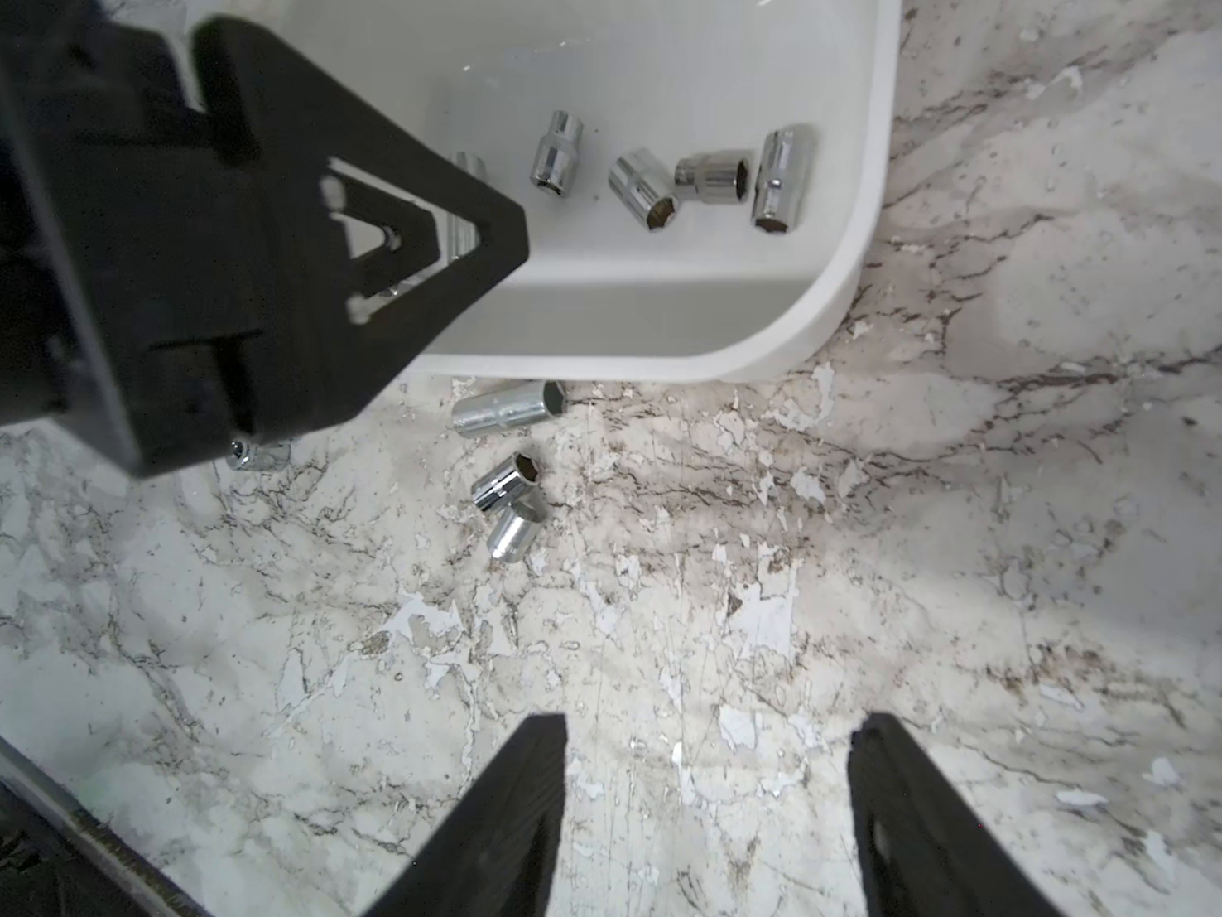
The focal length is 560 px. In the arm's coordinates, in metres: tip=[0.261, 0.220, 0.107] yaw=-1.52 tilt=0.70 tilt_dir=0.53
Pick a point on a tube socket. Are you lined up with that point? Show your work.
Tube socket: pixel (510, 405)
Where the gripper would land, going straight down: (804, 637)
Error right in the image ~ -0.114 m
Error up in the image ~ 0.080 m
Image right, in the arm's axes = (cos(yaw), sin(yaw)) = (cos(-1.52), sin(-1.52)) = (0.051, -0.999)
Image up, in the arm's axes = (-sin(yaw), cos(yaw)) = (0.999, 0.051)
Move = error right * image right + error up * image up = -0.114 * (0.051, -0.999) + 0.080 * (0.999, 0.051) = (0.074, 0.118) m
New position = tip + move = (0.261, 0.220) + (0.074, 0.118) = (0.335, 0.338) m
Length of the move = sqrt(0.074**2 + 0.118**2) = 0.139 m
Lined up (within 0.02 m)? 0.139 >= 0.02, so no
